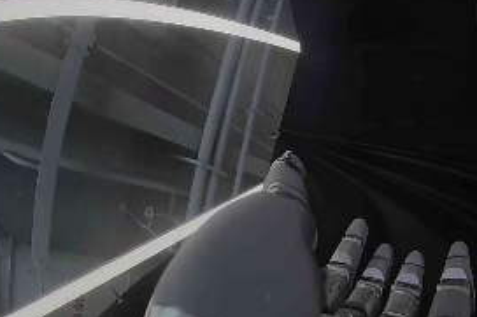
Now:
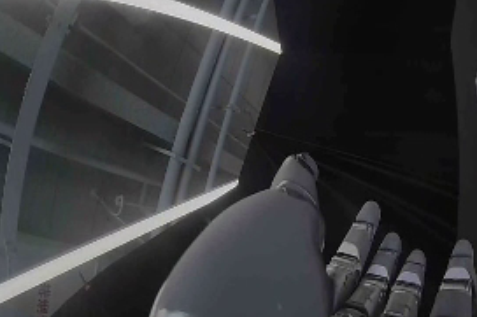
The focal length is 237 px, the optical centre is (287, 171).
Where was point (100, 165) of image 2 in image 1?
[128, 179]
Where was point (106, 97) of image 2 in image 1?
[129, 112]
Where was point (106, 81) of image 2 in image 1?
[128, 97]
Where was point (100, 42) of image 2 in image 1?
[120, 60]
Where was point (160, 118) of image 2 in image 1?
[184, 128]
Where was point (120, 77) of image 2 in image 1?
[141, 92]
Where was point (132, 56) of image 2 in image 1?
[152, 70]
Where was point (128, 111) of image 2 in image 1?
[152, 124]
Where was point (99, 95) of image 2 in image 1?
[122, 111]
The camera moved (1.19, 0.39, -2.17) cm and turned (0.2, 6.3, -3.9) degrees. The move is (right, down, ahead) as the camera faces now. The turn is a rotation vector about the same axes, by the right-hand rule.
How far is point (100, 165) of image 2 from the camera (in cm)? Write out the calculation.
Match in image 1: (128, 179)
Lens distortion: too large to triangulate
Depth ≈ 196.3 cm
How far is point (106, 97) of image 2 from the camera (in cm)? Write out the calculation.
Match in image 1: (129, 112)
Lens distortion: too large to triangulate
Depth ≈ 181.6 cm
